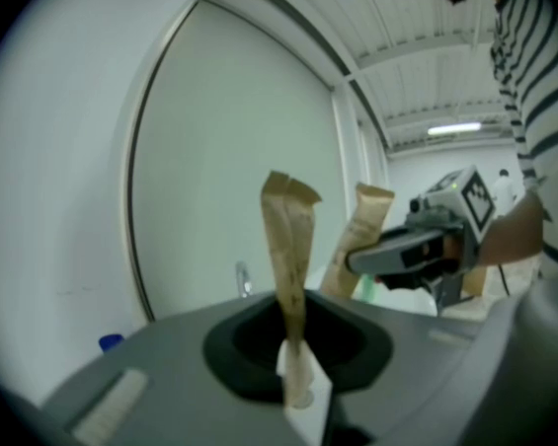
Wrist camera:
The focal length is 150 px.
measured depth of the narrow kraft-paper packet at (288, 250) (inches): 3.4
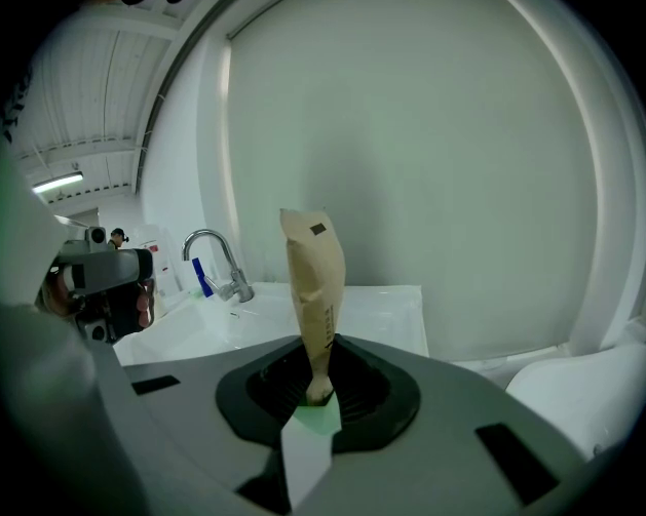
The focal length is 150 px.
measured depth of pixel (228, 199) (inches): 26.3
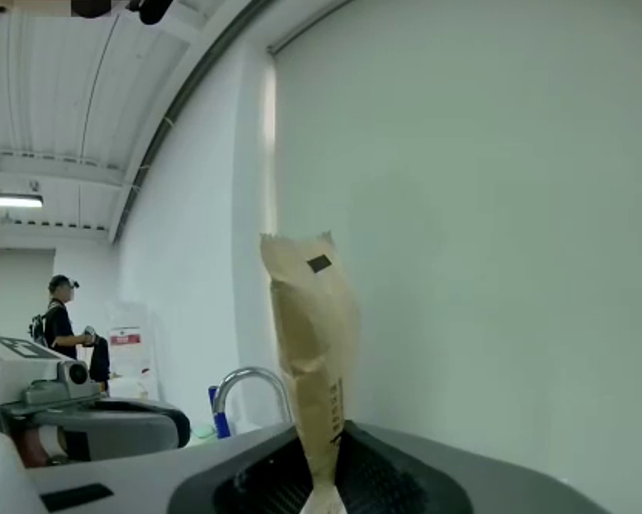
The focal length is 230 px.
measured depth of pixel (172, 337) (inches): 39.6
